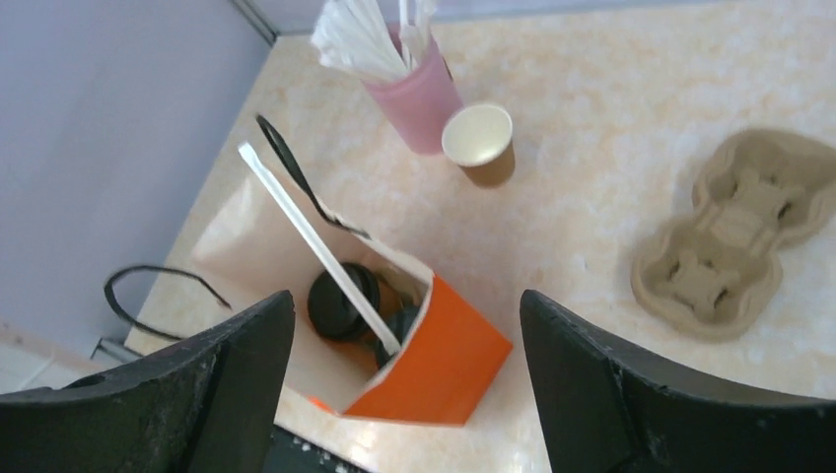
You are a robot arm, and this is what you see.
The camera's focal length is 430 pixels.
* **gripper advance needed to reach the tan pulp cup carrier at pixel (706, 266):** 17.0 cm
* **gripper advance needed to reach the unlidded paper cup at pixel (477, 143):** 35.7 cm
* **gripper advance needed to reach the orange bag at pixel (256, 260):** 17.4 cm
